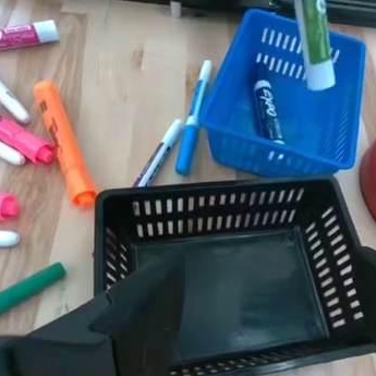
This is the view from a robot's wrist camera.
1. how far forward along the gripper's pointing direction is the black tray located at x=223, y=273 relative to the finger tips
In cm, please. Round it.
12 centimetres
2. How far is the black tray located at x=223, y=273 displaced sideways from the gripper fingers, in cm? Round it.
left 2 centimetres
